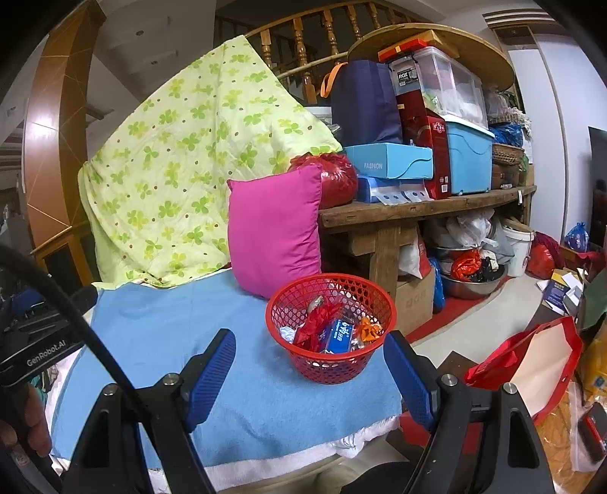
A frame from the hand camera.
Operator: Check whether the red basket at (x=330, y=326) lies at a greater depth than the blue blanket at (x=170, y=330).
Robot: no
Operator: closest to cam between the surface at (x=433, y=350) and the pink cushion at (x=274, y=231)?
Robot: pink cushion at (x=274, y=231)
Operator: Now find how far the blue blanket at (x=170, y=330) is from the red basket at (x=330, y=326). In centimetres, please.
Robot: 52.8
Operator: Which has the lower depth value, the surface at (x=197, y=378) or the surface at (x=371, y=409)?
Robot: surface at (x=197, y=378)
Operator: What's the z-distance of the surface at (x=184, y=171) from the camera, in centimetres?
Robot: 110.0
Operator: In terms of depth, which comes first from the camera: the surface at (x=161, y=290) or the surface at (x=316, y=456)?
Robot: surface at (x=316, y=456)
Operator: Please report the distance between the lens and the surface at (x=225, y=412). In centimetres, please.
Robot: 36.6
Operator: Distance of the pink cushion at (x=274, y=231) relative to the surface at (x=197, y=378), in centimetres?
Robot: 53.2
